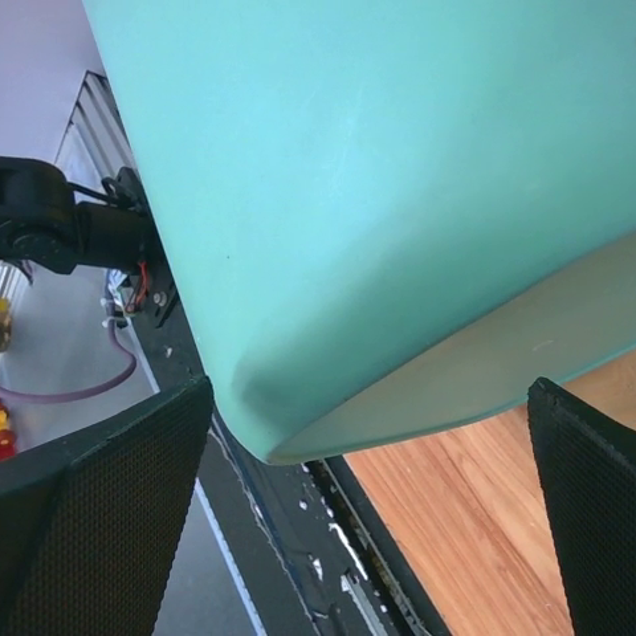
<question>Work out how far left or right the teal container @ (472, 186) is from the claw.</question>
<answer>2.2cm to the right</answer>
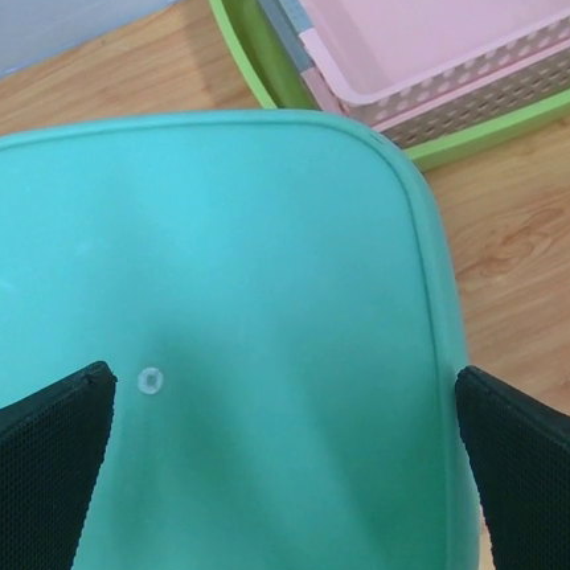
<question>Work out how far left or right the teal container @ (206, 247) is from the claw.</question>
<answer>2.3cm to the left</answer>
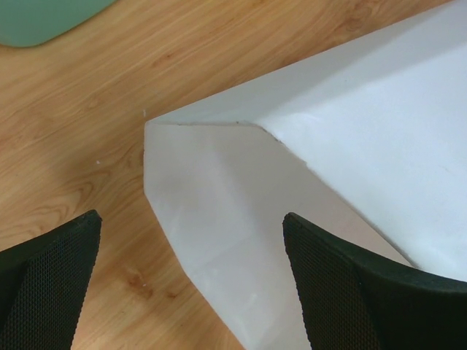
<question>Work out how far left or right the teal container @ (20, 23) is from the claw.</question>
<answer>14.2cm to the left</answer>
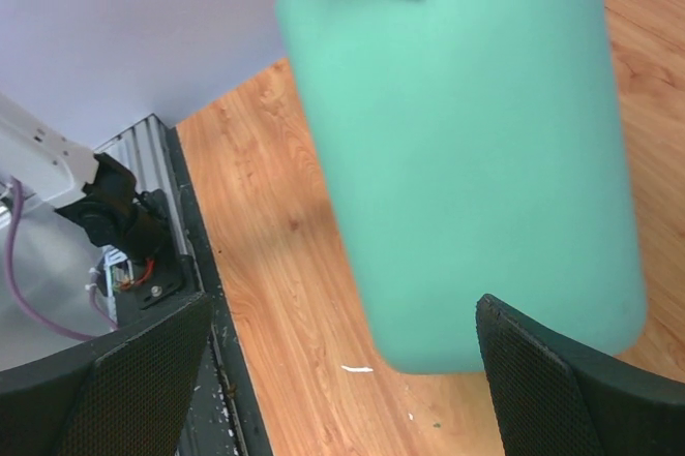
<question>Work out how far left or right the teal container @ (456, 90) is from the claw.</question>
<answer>5.6cm to the right</answer>
